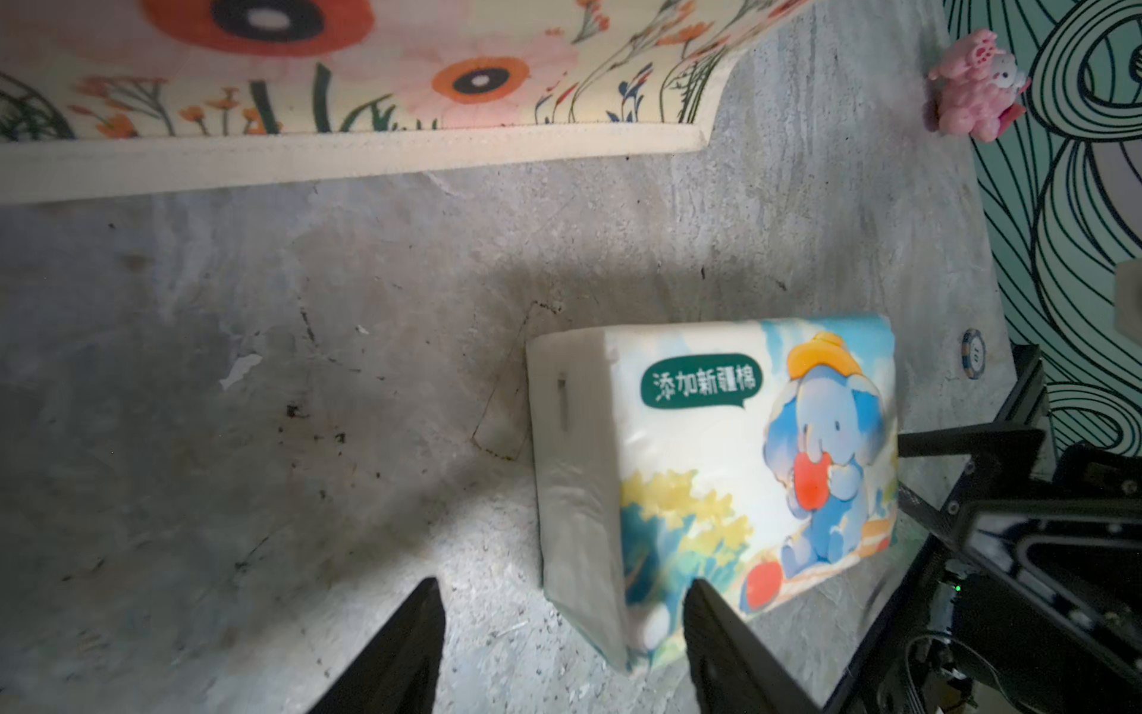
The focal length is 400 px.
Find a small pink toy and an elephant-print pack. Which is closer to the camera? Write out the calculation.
Small pink toy: at (977, 107), depth ~ 29.1 cm
Elephant-print pack: at (715, 435), depth ~ 11.5 cm
Depths: 11.5 < 29.1
Closer: elephant-print pack
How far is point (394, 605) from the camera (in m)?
0.13
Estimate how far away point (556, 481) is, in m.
0.13
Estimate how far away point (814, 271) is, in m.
0.24
